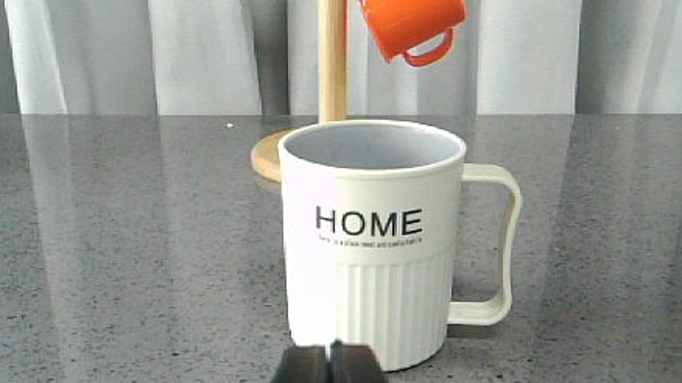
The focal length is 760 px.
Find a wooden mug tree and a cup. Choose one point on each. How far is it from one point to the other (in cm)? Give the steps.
Wooden mug tree: pixel (332, 11), depth ≈ 56.2 cm
Cup: pixel (369, 186), depth ≈ 30.1 cm
Offset in the image plane ≈ 13.8 cm
Depth offset = 56.2 - 30.1 = 26.1 cm
Distance = √(offset in the image plane² + depth offset²) = √(13.8² + 26.1²) = 29.5 cm
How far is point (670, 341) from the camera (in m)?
0.36
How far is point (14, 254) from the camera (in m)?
0.46
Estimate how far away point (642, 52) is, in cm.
72.1
